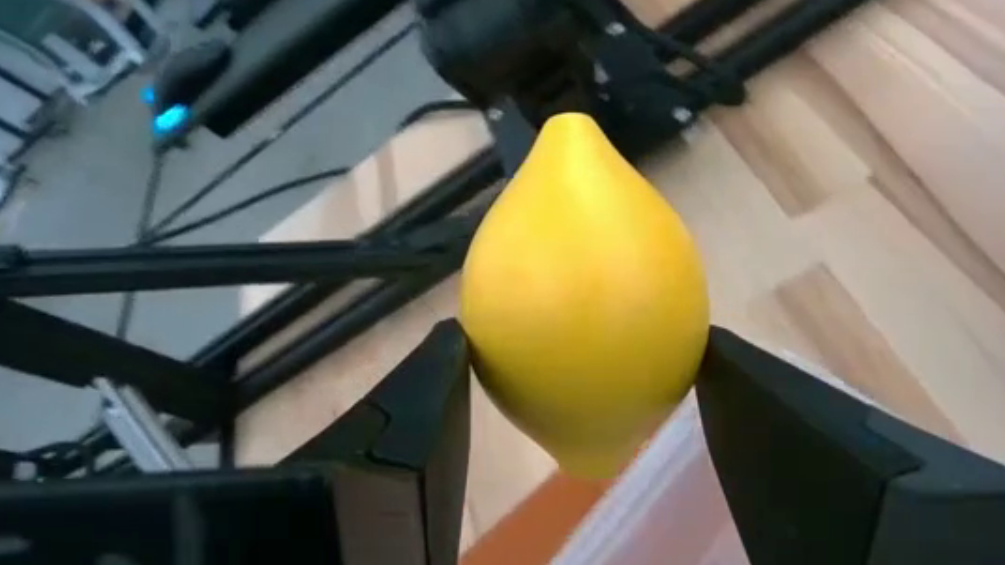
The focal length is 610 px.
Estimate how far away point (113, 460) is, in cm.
51.2
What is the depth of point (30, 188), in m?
3.263
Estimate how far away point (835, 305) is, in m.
0.290
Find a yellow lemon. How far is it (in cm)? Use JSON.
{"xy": [584, 293], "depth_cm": 9.0}
